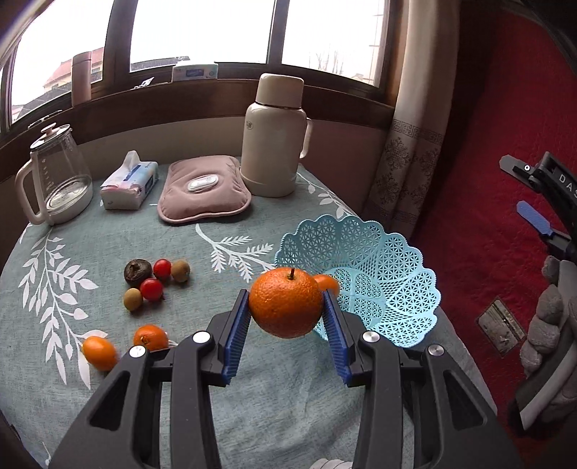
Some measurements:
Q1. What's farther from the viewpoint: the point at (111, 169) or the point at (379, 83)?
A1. point at (379, 83)

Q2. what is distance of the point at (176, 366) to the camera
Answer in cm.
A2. 5.7

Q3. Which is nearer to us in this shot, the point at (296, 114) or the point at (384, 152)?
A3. point at (296, 114)

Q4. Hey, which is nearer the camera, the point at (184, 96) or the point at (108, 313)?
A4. point at (108, 313)

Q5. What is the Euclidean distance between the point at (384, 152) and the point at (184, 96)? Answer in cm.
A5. 81.5

